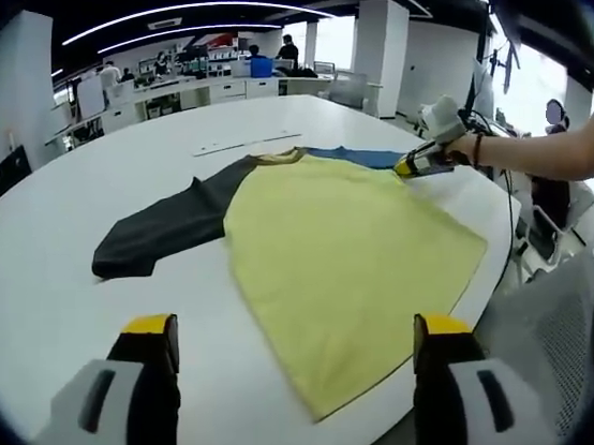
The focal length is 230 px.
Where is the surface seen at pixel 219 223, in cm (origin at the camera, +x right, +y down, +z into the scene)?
(-10.7, 0.1, 29.9)

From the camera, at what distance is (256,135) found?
572 millimetres

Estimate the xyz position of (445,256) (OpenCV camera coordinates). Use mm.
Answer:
(212, 48, 271)

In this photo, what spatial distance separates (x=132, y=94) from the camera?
1.51 m

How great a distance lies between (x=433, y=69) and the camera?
10.103ft

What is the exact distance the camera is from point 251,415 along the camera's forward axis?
0.13 meters

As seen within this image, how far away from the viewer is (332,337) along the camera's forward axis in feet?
0.63

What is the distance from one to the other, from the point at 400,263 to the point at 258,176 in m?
0.27

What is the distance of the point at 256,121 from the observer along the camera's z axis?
0.67 m

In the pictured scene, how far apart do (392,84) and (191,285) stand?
461.8 centimetres

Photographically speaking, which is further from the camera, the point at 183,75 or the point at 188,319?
the point at 183,75

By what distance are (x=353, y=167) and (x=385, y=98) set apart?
4.16m

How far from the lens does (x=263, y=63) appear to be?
2092 mm

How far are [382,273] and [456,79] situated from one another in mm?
4751

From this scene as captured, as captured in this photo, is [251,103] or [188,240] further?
[251,103]

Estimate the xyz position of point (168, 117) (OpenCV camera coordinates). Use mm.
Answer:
(-547, -452, 783)

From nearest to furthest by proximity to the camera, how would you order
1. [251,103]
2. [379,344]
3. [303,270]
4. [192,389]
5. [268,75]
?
[192,389], [379,344], [303,270], [251,103], [268,75]

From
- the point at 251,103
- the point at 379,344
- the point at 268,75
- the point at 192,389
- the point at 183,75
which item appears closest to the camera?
the point at 192,389

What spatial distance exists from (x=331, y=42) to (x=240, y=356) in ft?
19.57

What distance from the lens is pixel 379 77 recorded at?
3.26m

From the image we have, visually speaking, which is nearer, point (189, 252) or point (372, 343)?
point (372, 343)

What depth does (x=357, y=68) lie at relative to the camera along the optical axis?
3514mm

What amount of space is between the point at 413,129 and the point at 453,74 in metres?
1.59
